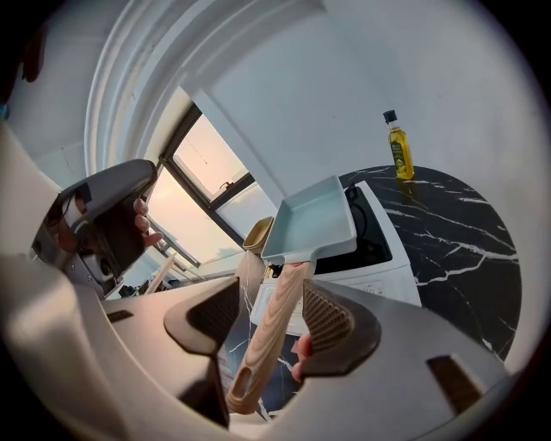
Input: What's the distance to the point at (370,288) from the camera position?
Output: 0.132 metres
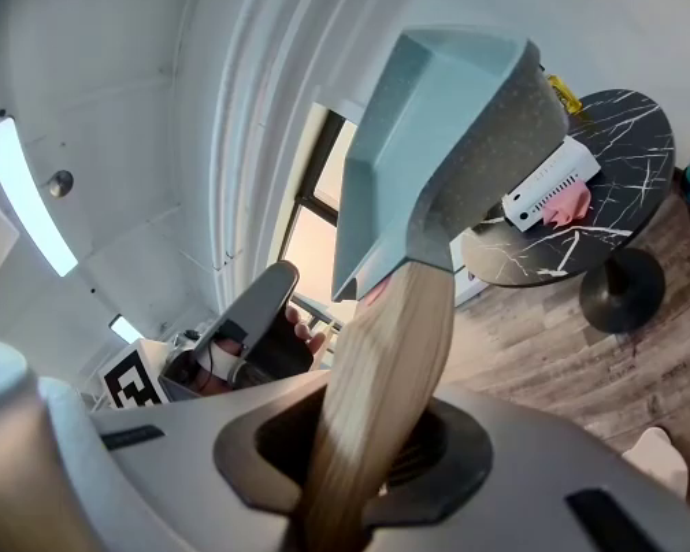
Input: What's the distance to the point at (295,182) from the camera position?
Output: 1.743 metres
